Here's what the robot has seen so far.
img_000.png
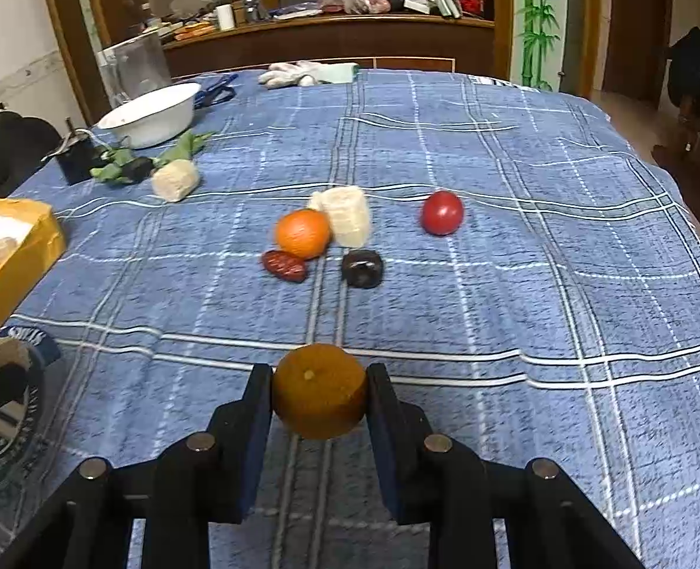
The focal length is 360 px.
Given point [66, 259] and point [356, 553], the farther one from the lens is point [66, 259].
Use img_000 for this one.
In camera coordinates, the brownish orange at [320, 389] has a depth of 102 mm.
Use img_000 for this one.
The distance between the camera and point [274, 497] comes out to 125 mm.
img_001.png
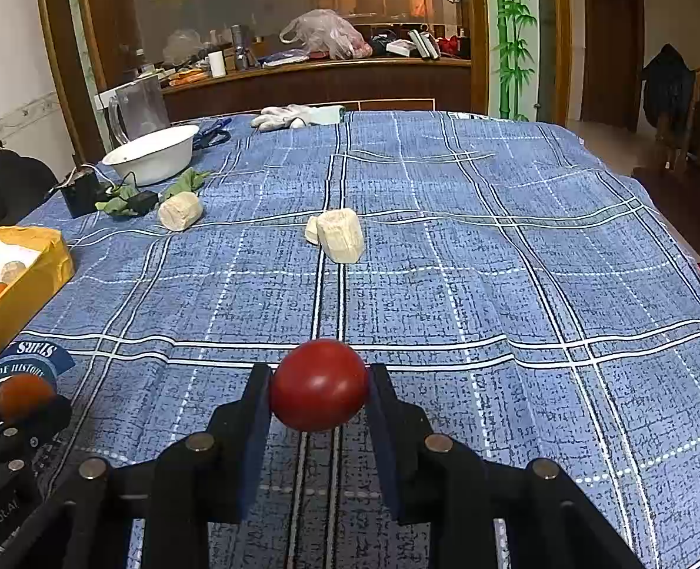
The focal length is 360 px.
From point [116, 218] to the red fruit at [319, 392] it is 363 mm.
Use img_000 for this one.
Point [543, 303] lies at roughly 187 mm from the camera.
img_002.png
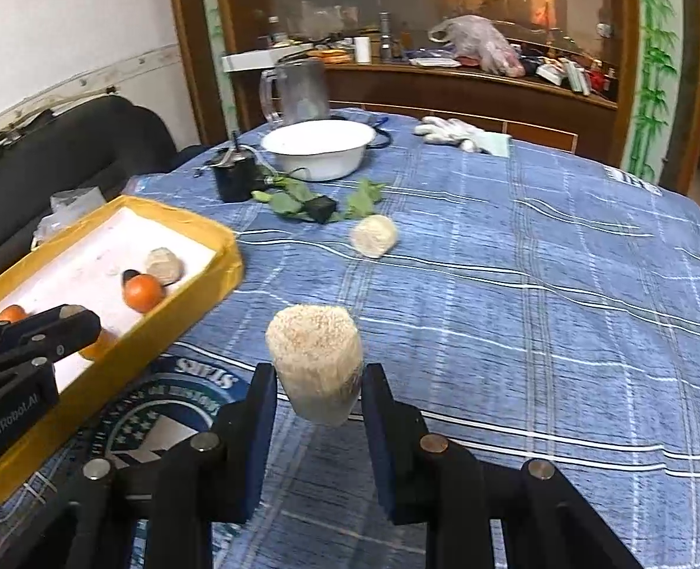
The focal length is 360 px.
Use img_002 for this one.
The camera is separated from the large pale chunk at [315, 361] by 104 mm.
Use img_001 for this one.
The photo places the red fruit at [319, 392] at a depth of 95 mm.
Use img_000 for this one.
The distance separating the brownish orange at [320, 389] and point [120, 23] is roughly 1318 mm.
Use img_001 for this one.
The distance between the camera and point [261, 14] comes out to 818 mm.
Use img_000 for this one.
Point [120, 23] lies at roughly 768 mm from the camera.
